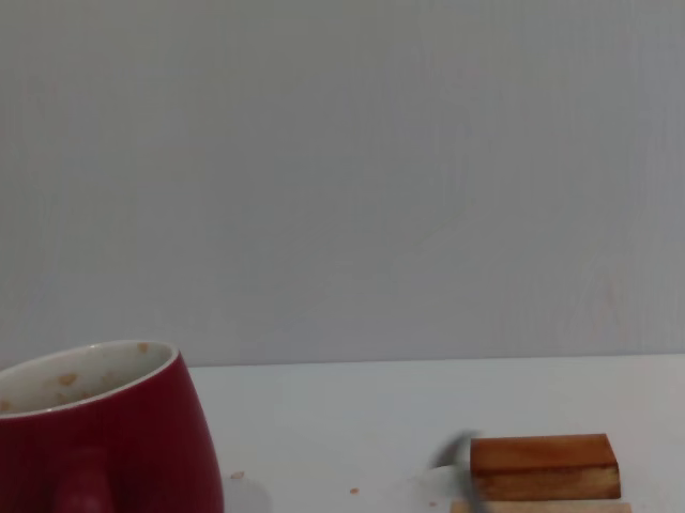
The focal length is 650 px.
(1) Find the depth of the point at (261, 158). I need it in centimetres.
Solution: 45.2 centimetres
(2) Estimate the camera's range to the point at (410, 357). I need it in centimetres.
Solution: 46.4 centimetres
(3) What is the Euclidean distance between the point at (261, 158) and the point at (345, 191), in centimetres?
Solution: 6.4 centimetres
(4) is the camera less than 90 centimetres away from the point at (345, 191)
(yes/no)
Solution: yes
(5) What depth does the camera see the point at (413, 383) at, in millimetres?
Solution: 425 millimetres
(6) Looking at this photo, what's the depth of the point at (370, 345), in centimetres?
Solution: 47.1 centimetres
